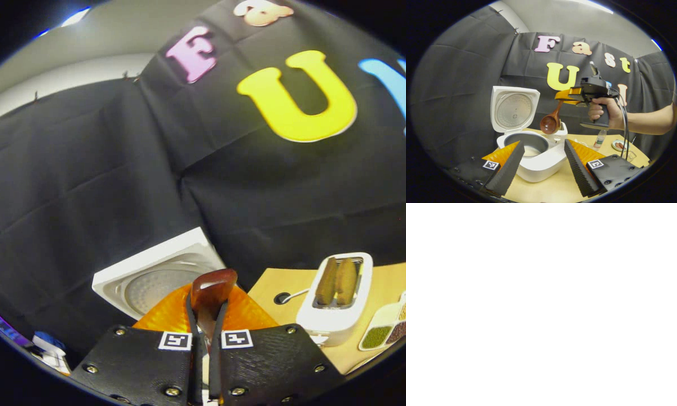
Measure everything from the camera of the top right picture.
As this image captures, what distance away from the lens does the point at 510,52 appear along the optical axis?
3.026ft

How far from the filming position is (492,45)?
0.65 m

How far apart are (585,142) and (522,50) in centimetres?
132.9

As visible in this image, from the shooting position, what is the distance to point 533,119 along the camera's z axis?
970mm

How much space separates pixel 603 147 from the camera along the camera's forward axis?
544mm

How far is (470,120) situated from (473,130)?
0.421 feet

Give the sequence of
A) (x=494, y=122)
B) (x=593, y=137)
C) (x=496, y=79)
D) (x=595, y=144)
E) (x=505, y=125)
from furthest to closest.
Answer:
1. (x=496, y=79)
2. (x=593, y=137)
3. (x=595, y=144)
4. (x=505, y=125)
5. (x=494, y=122)

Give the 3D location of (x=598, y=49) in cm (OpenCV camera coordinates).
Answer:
(74.2, -79.0, 82.3)

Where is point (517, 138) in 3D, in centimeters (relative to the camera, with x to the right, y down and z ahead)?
(-13.4, 23.5, 45.9)

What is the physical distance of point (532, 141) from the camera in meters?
0.49

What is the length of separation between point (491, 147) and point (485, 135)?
0.727ft

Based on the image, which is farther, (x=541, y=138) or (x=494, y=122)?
(x=541, y=138)

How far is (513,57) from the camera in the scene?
0.93m

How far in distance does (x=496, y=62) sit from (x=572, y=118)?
109.5 centimetres

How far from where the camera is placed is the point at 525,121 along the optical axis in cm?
52.3

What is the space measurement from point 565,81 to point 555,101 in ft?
0.88

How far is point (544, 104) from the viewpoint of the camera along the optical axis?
3.136ft

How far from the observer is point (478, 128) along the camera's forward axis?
2.329 ft

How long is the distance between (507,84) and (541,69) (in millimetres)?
422

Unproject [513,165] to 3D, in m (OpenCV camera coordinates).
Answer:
(-0.035, 0.087, 0.078)

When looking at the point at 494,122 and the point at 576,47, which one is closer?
the point at 494,122

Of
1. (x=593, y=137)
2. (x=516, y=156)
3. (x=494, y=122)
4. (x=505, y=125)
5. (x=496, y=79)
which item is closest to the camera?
(x=516, y=156)
